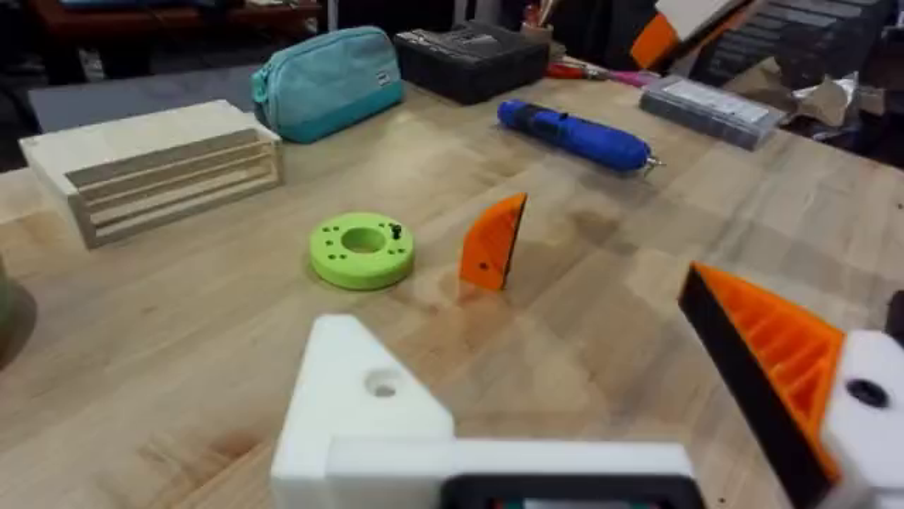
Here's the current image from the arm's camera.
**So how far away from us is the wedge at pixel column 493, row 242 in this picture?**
About 41.0 centimetres.

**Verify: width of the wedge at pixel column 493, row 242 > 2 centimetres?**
Yep.

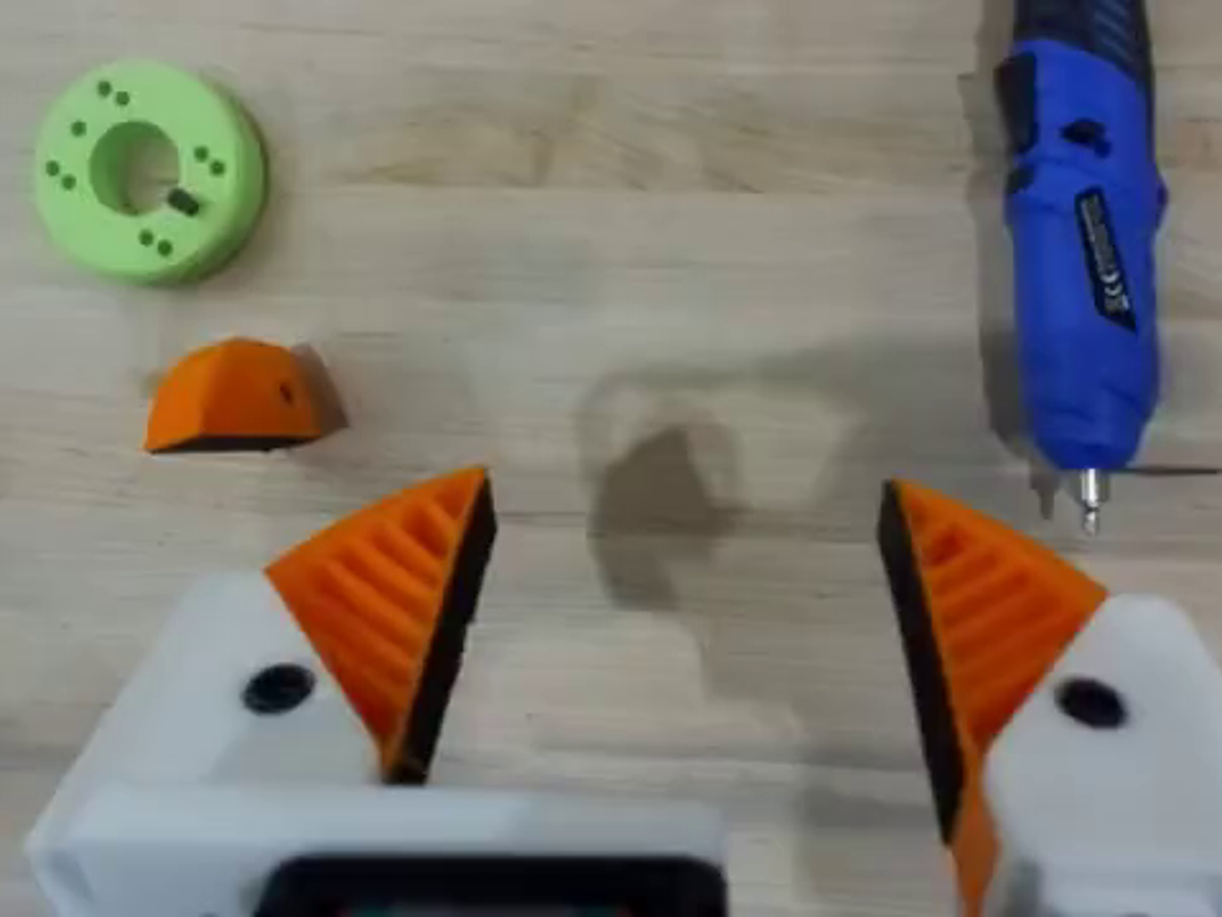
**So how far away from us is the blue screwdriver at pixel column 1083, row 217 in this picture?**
About 32.3 centimetres.

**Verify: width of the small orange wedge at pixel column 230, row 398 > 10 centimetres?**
Nope.

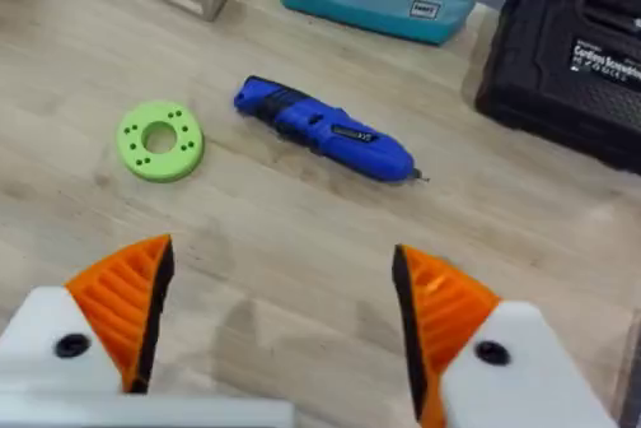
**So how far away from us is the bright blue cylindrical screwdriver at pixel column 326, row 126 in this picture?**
About 49.0 centimetres.

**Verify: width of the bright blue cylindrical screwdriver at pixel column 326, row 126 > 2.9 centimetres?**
Yep.

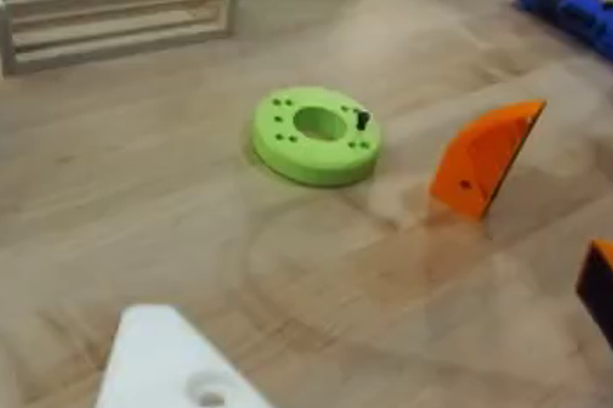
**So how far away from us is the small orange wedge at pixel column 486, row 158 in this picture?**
About 39.7 centimetres.

